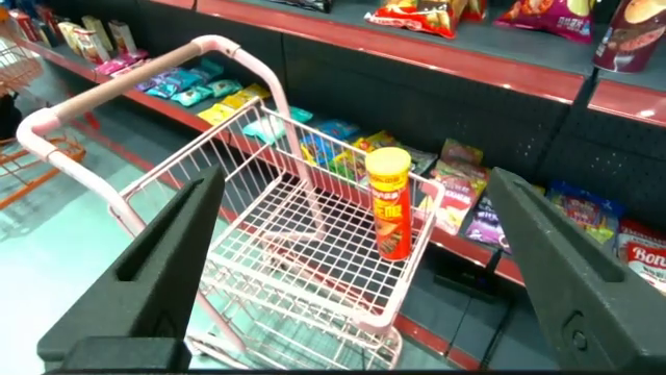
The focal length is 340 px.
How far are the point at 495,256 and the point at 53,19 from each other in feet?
7.144

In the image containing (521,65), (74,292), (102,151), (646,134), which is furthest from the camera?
(102,151)

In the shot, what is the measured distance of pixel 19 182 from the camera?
171.3cm

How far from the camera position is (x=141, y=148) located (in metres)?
1.793

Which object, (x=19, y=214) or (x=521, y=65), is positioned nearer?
(x=521, y=65)

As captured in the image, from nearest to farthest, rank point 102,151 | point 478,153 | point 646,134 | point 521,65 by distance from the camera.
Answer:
point 521,65, point 646,134, point 478,153, point 102,151

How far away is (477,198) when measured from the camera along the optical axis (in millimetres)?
844

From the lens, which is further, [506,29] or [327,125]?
[327,125]

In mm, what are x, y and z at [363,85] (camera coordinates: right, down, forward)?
(93, -332, 1046)

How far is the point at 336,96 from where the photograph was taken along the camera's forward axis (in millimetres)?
1123

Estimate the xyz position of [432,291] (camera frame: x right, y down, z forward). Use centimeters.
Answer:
(32.6, 32.1, 111.8)

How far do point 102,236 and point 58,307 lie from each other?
0.310 meters

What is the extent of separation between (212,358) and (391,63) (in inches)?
41.46

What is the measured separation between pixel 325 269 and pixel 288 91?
0.646m

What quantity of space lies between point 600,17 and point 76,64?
6.215 feet

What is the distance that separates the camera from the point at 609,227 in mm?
771

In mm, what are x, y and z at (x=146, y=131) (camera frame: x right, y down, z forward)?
(-1039, -343, 1871)

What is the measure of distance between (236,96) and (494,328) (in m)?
1.161

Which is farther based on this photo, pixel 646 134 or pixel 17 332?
pixel 17 332

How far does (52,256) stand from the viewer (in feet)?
4.573

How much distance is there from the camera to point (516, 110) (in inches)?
33.16

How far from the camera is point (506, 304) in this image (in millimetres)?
1078

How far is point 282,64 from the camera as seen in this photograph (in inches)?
46.08
